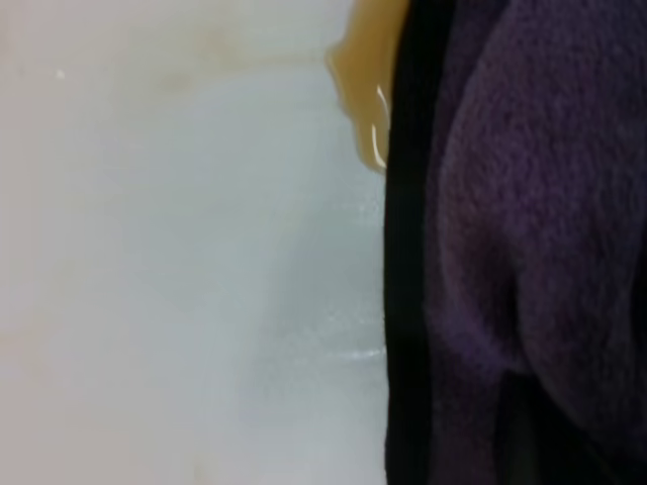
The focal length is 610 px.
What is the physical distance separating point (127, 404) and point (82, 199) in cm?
5.3

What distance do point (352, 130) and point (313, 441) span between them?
0.250 feet

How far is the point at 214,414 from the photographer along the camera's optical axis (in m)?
0.155

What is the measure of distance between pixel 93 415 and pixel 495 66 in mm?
128

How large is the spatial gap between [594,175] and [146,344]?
0.353 ft

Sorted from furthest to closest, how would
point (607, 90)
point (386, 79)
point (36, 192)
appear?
1. point (36, 192)
2. point (386, 79)
3. point (607, 90)

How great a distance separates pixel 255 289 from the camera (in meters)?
0.145

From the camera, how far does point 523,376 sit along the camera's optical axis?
0.114 m

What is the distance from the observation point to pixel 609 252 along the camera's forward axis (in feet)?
0.342

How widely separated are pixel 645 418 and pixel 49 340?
5.28 inches

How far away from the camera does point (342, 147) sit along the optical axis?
0.437 feet

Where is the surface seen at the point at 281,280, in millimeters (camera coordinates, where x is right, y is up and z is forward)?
(-9, -8, 143)

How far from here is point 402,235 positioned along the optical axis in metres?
0.125

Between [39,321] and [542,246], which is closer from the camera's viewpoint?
[542,246]

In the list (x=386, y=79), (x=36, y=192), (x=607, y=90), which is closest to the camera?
(x=607, y=90)

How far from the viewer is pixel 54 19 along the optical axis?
137mm

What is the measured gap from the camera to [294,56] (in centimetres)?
13.0

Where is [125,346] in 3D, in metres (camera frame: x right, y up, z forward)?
(-0.048, -0.025, 0.154)

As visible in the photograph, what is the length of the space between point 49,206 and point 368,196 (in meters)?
0.076

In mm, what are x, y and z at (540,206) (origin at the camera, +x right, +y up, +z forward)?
(38, 7, 106)

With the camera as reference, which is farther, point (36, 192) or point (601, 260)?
point (36, 192)

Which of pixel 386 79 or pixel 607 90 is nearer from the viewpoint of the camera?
pixel 607 90

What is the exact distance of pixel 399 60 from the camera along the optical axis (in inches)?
4.82
